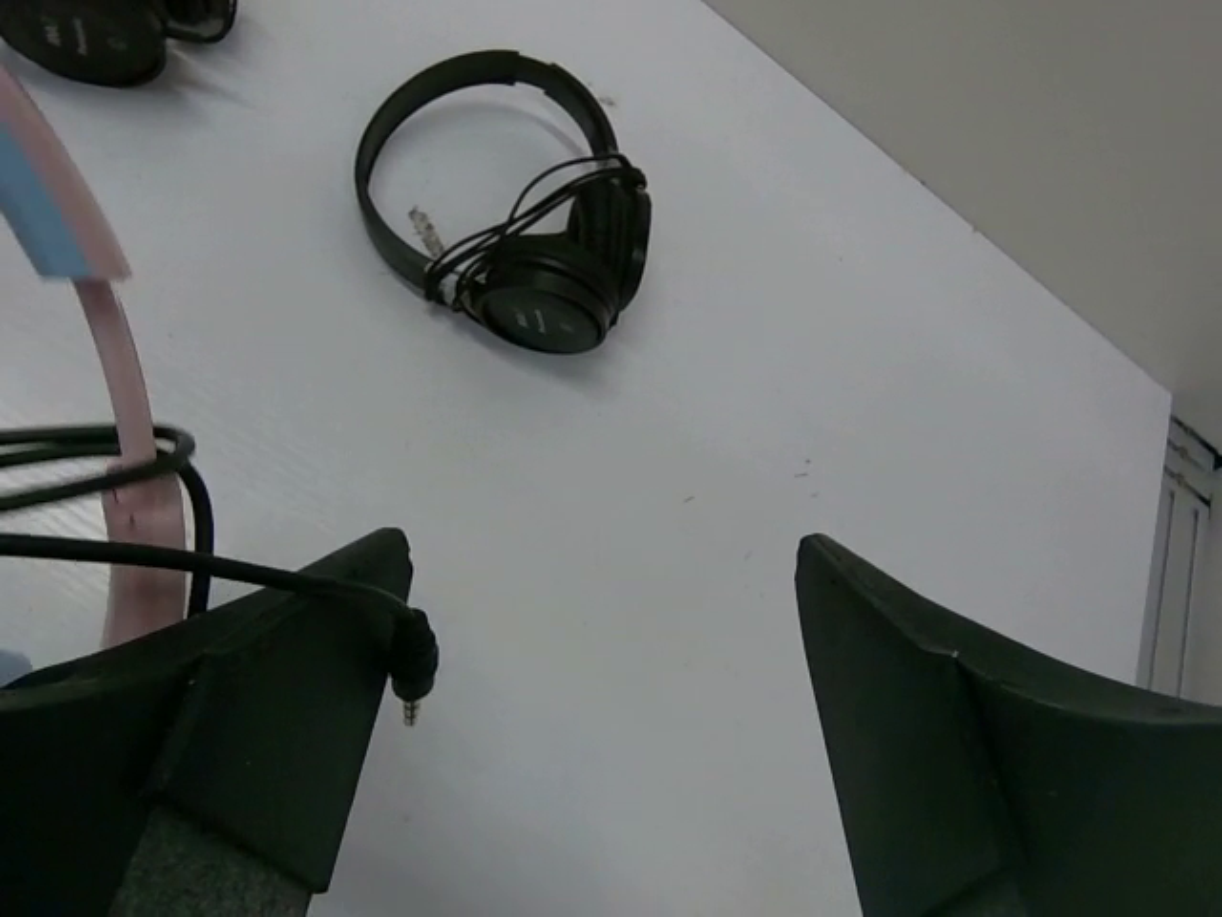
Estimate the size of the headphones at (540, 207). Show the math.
Actual span ≈ 16.2 cm
Endpoints: (372, 121), (644, 261)
Span in pixels = √((644 - 372)² + (261 - 121)²) = 306 px
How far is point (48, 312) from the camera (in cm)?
32.3
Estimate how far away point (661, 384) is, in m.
0.435
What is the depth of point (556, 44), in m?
0.483
